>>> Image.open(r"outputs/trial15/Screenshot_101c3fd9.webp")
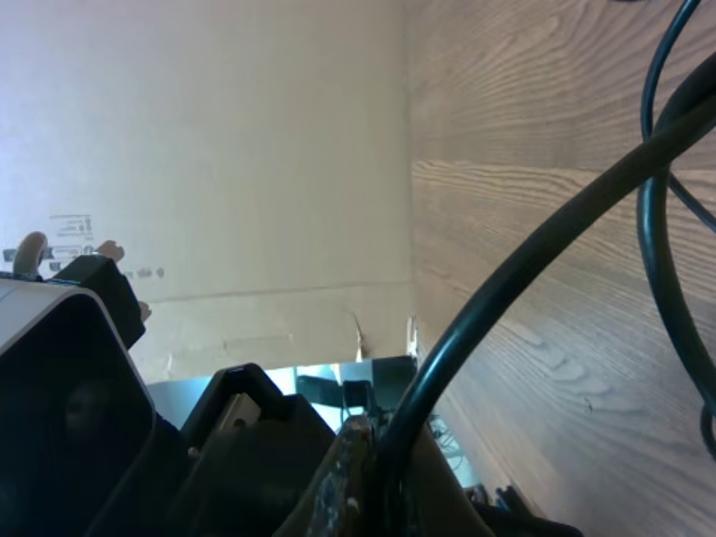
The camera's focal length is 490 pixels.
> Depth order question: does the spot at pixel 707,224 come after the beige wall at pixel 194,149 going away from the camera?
No
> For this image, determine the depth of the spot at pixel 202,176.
809 mm
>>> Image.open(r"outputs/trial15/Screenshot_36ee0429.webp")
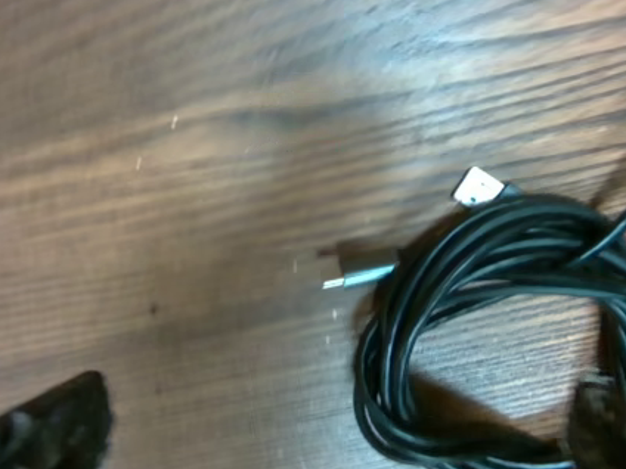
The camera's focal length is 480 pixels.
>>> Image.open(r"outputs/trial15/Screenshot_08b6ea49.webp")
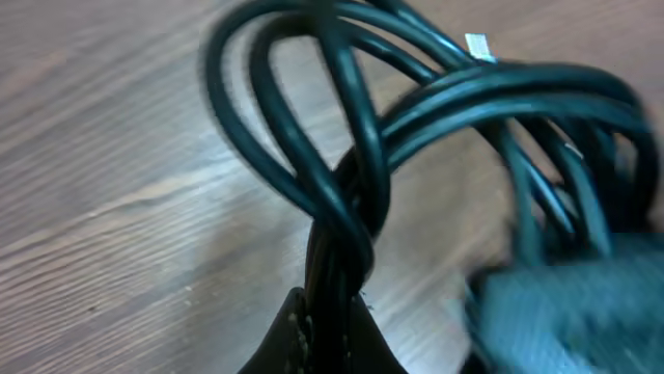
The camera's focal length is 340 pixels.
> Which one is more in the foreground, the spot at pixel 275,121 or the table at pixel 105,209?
The spot at pixel 275,121
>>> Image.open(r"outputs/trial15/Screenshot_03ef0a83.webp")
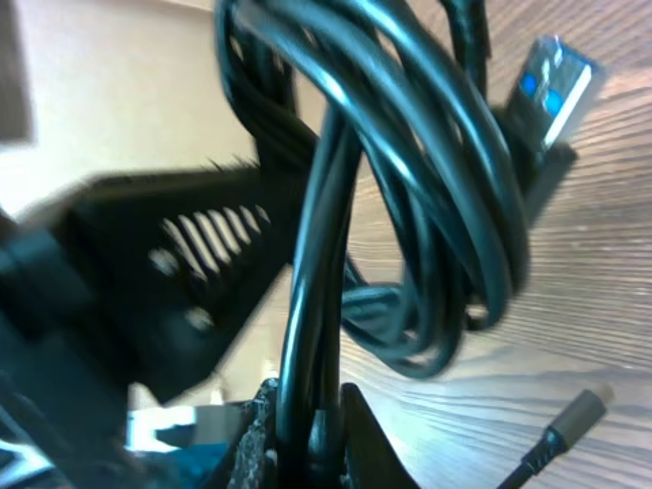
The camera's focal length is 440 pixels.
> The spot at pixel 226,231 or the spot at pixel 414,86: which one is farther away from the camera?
The spot at pixel 226,231
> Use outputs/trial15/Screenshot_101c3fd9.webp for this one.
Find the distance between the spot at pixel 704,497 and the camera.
273 mm
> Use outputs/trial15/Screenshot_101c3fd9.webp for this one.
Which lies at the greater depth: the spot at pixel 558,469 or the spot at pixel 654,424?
The spot at pixel 558,469
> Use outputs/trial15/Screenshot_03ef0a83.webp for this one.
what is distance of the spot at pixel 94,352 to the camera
109 mm
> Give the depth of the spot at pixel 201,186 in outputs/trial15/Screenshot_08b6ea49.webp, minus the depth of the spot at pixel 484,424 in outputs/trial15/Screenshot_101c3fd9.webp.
-351 mm
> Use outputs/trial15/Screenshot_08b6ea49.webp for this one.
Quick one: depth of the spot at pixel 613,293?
68 mm
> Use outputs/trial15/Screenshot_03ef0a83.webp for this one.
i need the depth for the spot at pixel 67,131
791 mm
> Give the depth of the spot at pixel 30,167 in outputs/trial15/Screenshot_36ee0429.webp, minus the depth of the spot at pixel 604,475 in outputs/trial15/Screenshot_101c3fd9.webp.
-196 mm
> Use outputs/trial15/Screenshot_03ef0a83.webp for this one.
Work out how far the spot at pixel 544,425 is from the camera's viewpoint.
286 mm
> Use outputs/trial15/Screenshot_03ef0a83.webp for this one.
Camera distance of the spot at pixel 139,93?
843 mm
